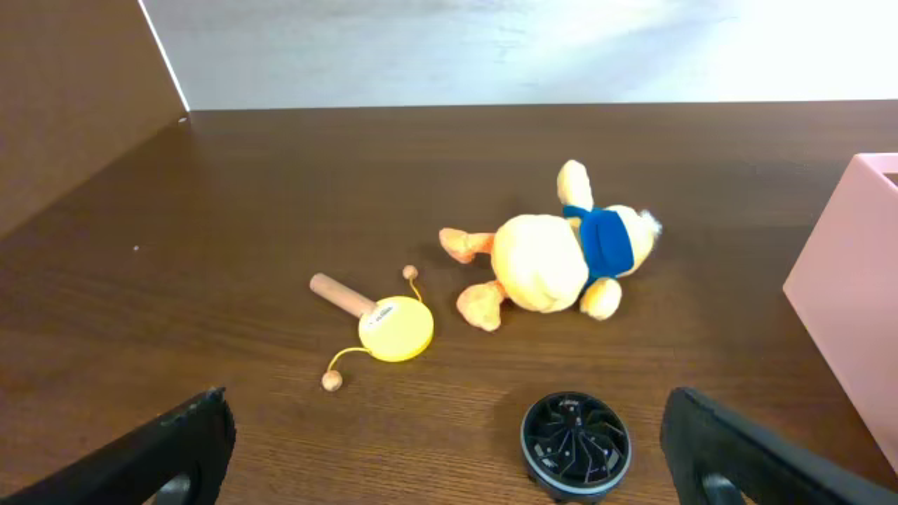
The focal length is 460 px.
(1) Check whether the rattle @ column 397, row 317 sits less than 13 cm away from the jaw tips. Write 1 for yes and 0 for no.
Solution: 0
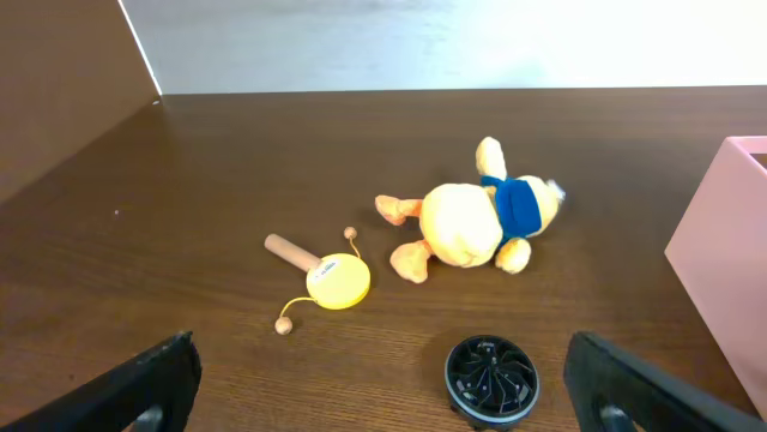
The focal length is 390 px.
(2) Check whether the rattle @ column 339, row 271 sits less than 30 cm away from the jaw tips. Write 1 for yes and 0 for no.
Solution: 1
